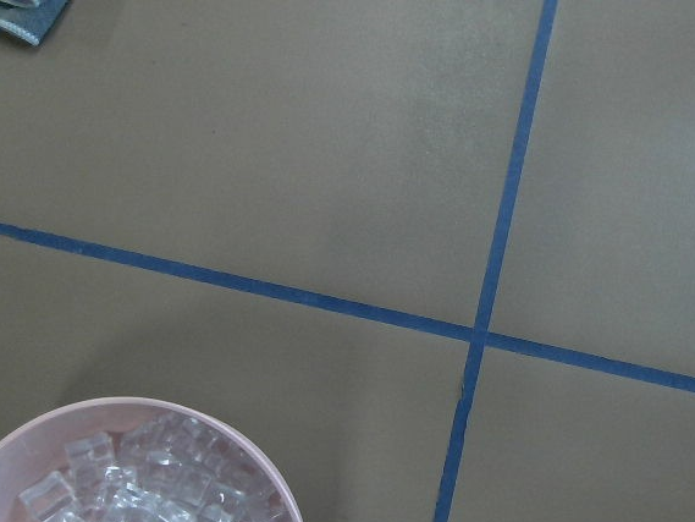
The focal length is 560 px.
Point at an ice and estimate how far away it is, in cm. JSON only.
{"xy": [51, 494], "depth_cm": 33.9}
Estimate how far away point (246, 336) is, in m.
0.396
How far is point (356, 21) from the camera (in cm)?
42.2
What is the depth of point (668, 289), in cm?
39.8
